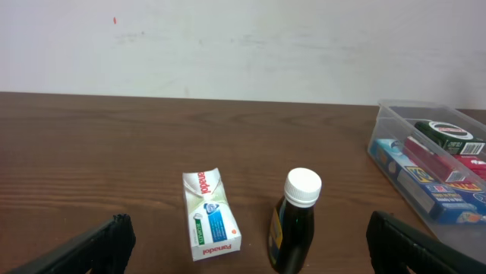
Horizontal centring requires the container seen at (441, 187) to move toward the left.
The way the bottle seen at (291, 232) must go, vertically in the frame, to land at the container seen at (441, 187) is up.
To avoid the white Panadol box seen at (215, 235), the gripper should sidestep right.
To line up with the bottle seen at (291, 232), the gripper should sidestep right.
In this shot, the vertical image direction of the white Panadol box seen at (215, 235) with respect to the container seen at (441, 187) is down.
